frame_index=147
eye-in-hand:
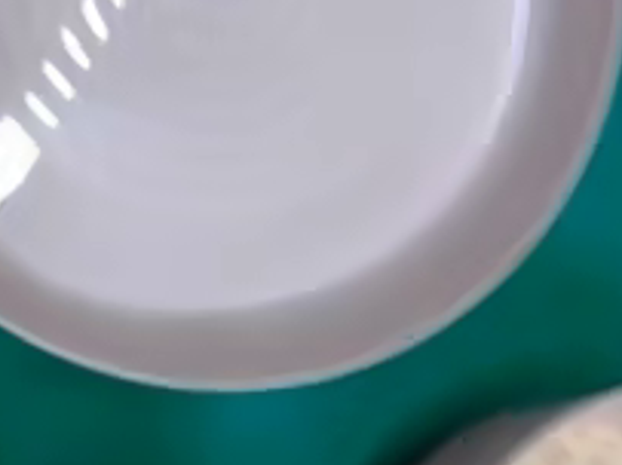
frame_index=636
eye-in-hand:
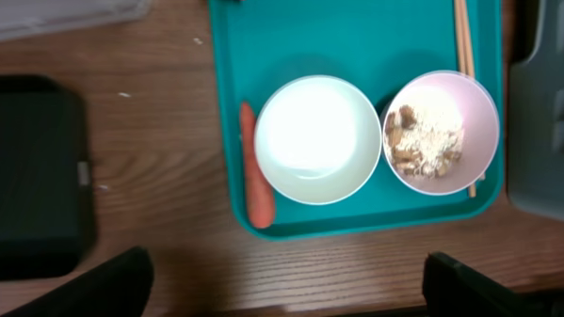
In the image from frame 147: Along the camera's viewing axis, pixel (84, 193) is 21.3 centimeters out.
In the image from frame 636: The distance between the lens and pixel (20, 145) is 31.3 centimeters.
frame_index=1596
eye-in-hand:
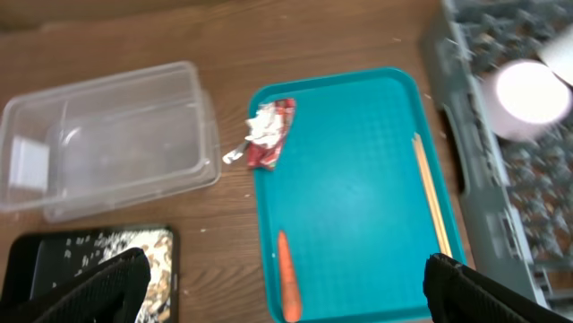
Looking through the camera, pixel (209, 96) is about 55.5 centimeters away.
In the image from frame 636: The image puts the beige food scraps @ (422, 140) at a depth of 31.0 centimeters.
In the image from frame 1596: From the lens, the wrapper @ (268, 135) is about 49.4 centimeters away.
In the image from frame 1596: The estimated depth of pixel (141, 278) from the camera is 9.3 centimeters.
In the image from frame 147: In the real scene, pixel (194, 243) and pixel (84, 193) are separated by 2.7 centimeters, point to point.
